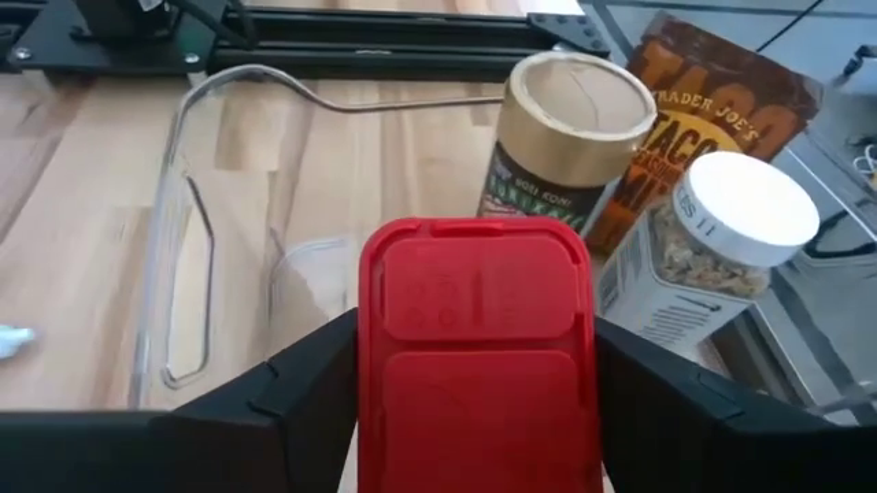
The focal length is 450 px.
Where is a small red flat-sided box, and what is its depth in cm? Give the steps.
Location: (480, 423)
Endpoints: (359, 355), (594, 355)
Size in the image = 594 - 359 = 235 px
True size ≈ 4.7 cm
Depth = focal length · true size / size in the image = 450 · 4.7 / 235 = 9.0 cm
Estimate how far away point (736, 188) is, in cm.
15.7
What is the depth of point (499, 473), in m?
0.083
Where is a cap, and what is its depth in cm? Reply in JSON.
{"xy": [747, 212], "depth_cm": 15.1}
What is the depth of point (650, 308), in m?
0.191
